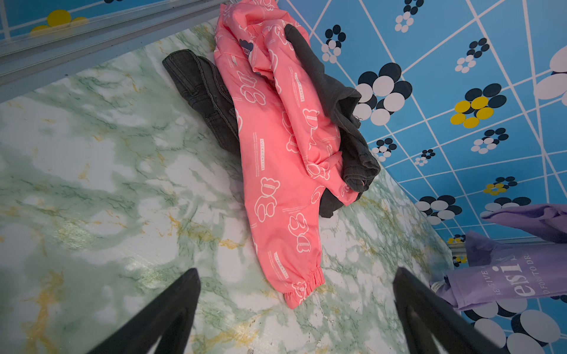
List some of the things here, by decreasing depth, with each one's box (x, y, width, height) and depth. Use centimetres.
pink jacket: [214, 0, 144, 308], 29.9 cm
dark gray jeans: [163, 50, 180, 168], 29.4 cm

